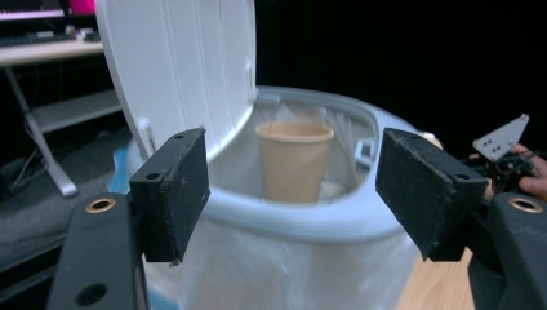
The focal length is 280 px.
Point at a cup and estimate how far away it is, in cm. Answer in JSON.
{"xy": [296, 160], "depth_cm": 24.8}
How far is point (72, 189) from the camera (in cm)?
152.1
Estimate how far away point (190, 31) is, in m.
0.192
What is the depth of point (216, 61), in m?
0.228
